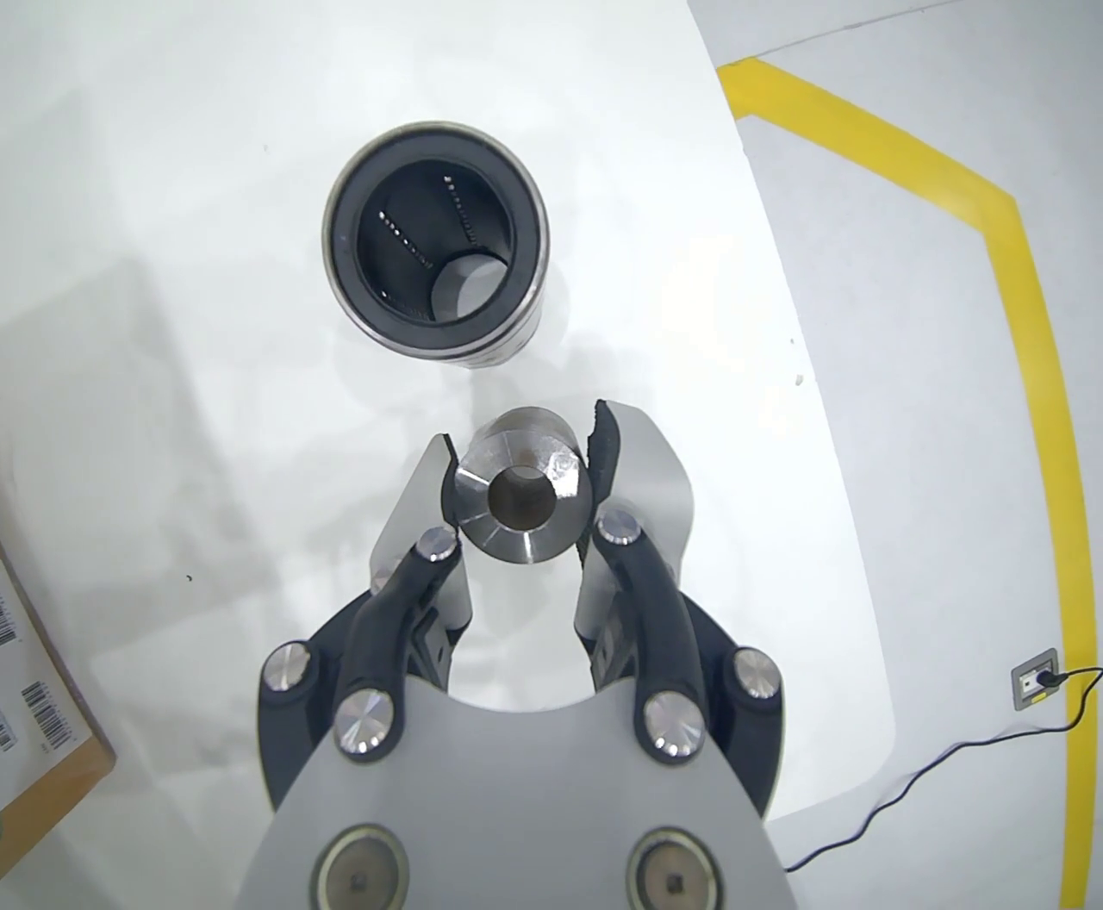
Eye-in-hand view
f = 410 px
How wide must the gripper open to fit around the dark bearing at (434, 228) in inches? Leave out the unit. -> 2.0
